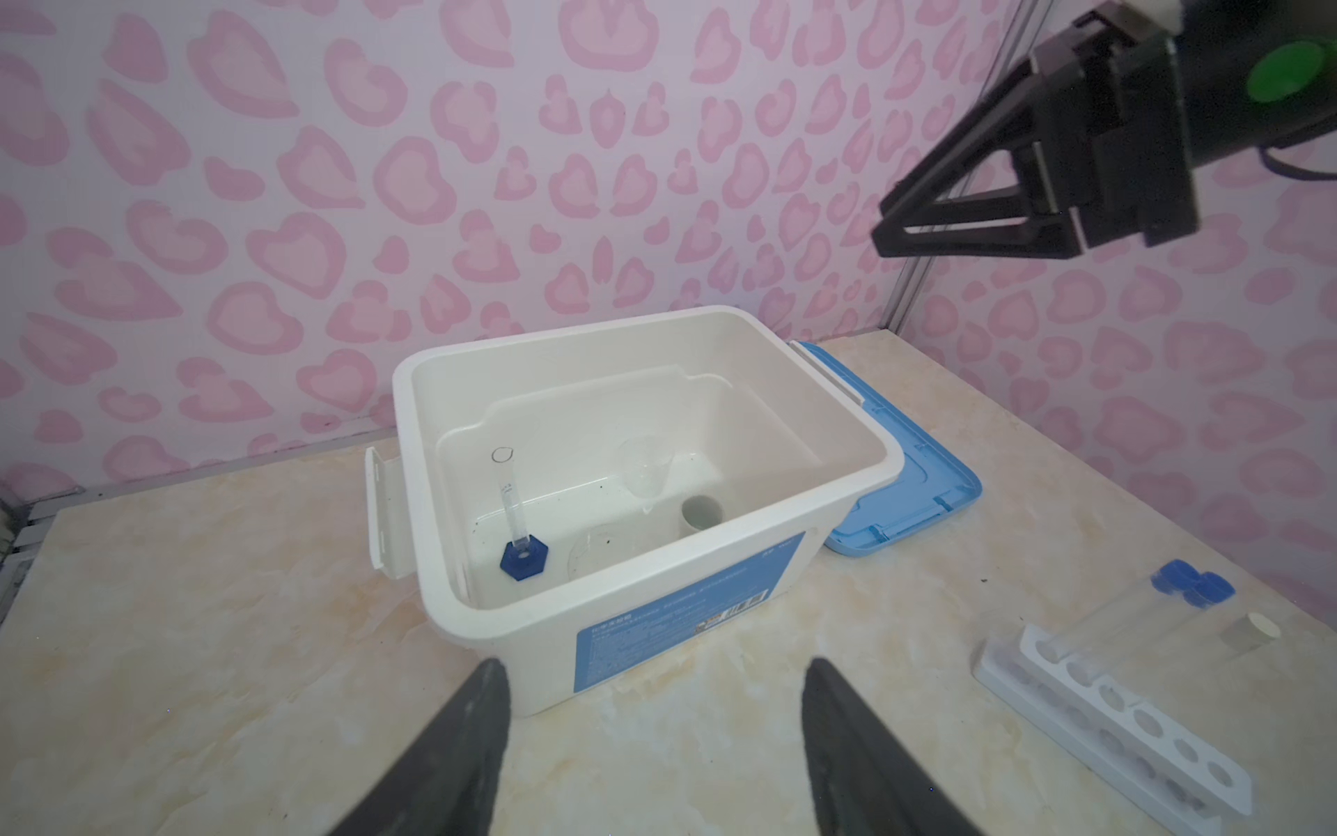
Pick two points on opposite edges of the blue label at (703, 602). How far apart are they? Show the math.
Physical size ~ 17.6 cm
Opposite edges: (576, 663), (788, 562)
Size in the image = sqrt((788 - 576)**2 + (663 - 562)**2) = 235 px
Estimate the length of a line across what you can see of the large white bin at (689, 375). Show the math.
Physical size ~ 34.2 cm
Opposite edges: (390, 575), (814, 367)
Size in the image = sqrt((814 - 390)**2 + (575 - 367)**2) = 472 px
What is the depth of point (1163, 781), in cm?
34.3
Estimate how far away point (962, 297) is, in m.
0.800
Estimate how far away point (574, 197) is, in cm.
51.7
